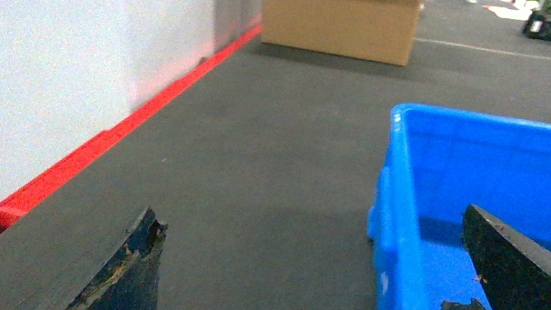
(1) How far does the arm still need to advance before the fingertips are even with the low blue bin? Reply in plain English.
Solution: Looks like 11.4 inches.
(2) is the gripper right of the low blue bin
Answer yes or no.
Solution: No.
